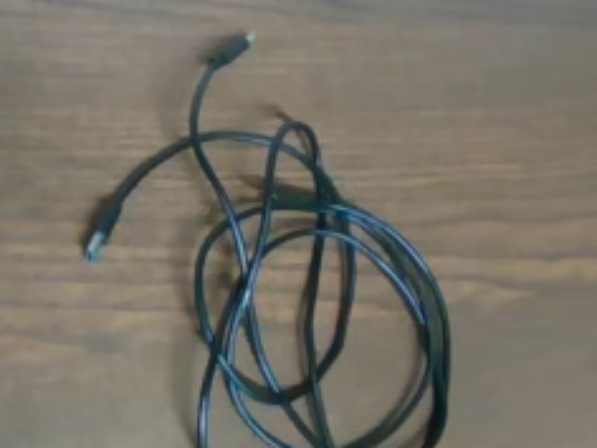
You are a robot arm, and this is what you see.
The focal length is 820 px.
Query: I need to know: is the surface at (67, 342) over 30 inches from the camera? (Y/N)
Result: N.
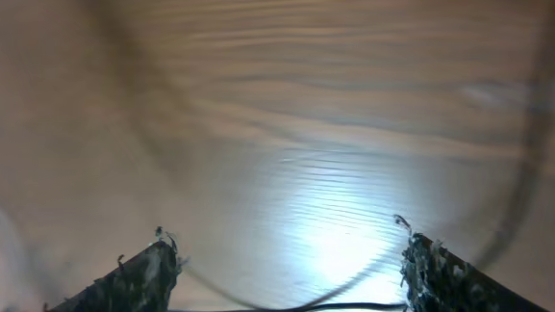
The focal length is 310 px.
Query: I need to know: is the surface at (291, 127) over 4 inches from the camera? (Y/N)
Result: Y.
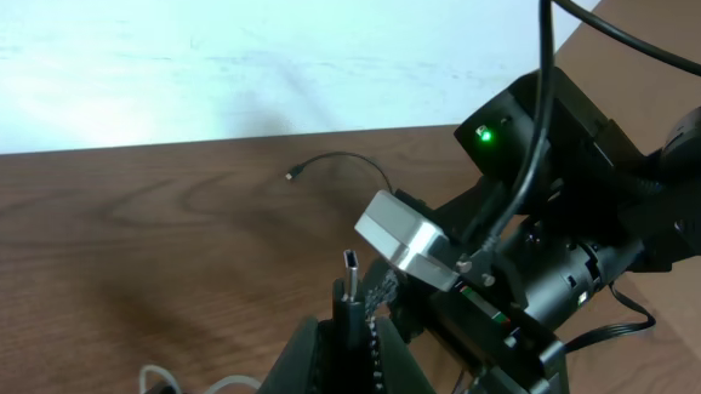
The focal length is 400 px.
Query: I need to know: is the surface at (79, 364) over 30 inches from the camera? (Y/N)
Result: N.
